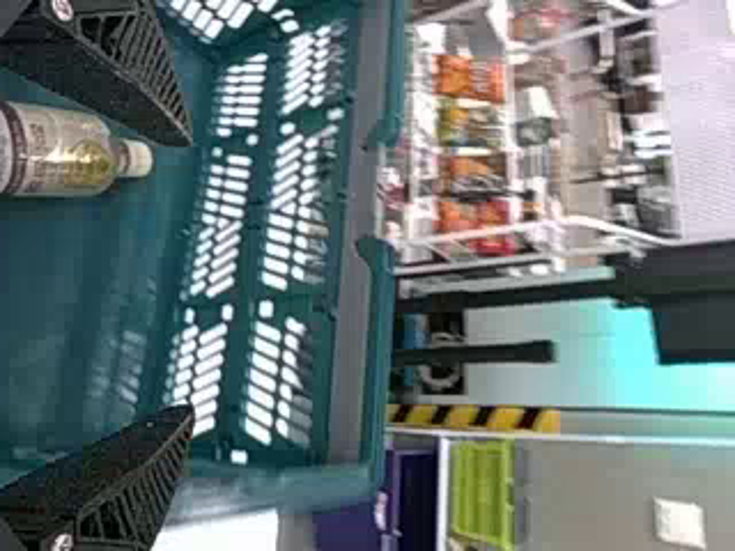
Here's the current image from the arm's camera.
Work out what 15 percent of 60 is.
15 percent of 60 is 9.
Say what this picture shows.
It shows a gripper's black fingers over a teal basket with a bottle inside, with a rack of colorful packets in the background.
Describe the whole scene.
A teal plastic basket with slotted sides fills the left of the view, with a clear bottle with a pale cap lying in it and two black ribbed gripper fingers reaching over it. Beyond the basket is a white wire rack holding colorful packets, along with a strip of yellow and black hazard tape and a bright green crate. The view appears turned on its side, and the background is blurry.
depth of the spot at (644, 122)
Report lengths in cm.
Approx. 675.2 cm
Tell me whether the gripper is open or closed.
It is open.
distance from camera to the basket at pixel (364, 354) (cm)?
Approx. 35.2 cm
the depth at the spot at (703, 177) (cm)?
Approx. 119.5 cm
